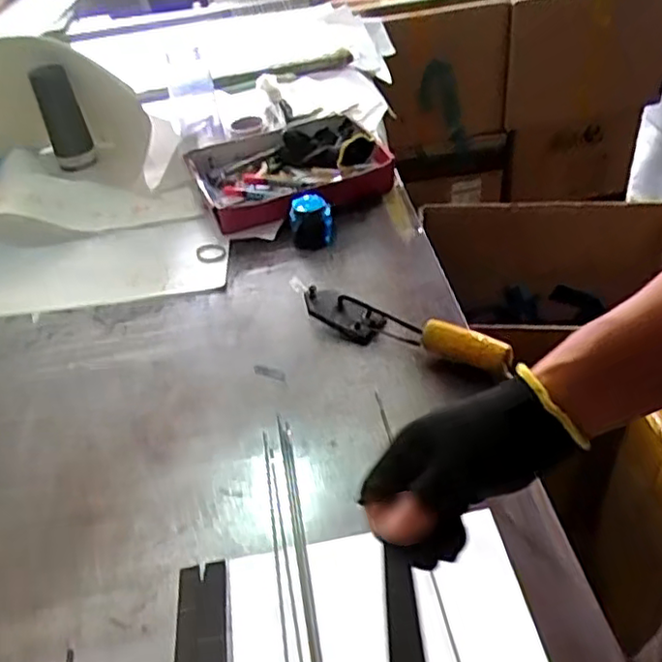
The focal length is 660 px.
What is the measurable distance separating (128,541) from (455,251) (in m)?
0.957

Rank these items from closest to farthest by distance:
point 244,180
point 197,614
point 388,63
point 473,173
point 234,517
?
point 197,614 < point 234,517 < point 244,180 < point 388,63 < point 473,173

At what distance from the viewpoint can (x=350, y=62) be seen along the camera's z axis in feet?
5.168

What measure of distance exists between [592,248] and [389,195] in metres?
0.578

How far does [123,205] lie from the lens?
113.2 cm

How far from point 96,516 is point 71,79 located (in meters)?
0.874

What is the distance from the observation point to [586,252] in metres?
1.418

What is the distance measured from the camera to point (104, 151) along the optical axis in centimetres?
134.0

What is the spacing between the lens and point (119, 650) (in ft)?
1.792

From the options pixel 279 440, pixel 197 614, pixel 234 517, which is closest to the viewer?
pixel 197 614

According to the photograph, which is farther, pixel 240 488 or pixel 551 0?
pixel 551 0

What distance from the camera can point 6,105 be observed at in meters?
1.271

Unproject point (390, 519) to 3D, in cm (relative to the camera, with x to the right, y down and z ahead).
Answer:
(3.8, 12.1, 42.3)

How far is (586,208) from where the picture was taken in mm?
1389

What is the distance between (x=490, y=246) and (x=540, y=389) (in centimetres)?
103.2

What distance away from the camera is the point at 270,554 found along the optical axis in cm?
61.3

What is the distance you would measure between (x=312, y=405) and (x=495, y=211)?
834 millimetres

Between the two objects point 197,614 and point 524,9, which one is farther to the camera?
point 524,9

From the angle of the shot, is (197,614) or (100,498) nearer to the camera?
(197,614)

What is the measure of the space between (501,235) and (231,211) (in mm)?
637

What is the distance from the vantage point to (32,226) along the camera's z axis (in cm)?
105.9

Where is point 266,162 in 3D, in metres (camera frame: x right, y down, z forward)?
(-0.117, -0.307, 1.201)

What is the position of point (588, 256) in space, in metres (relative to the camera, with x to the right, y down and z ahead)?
(0.556, -0.160, 1.424)
